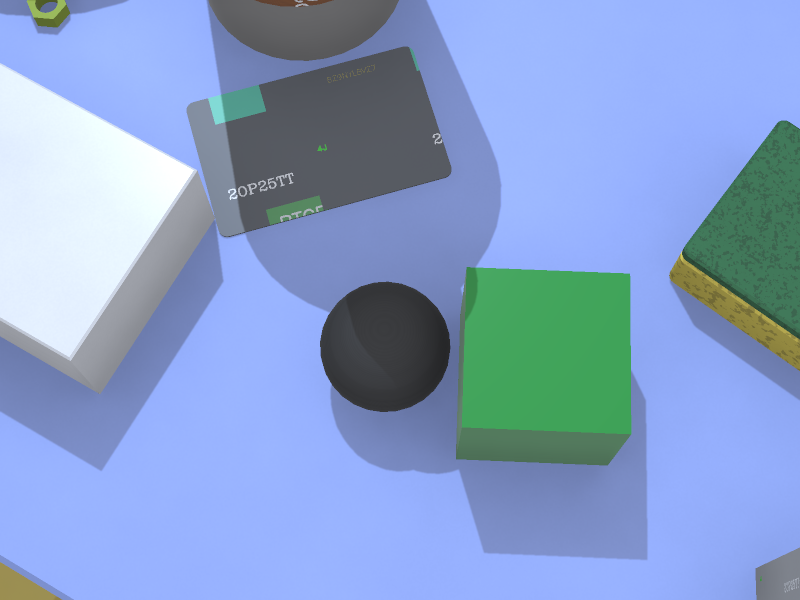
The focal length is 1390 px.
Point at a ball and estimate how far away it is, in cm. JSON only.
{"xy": [385, 347], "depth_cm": 43.6}
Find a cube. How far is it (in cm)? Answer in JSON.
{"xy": [544, 366], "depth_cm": 42.5}
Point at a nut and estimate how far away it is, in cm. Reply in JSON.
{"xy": [51, 16], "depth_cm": 51.1}
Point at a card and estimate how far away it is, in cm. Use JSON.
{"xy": [317, 141], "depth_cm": 50.2}
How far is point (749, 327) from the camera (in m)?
0.47
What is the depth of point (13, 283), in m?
0.44
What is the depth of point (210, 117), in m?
0.51
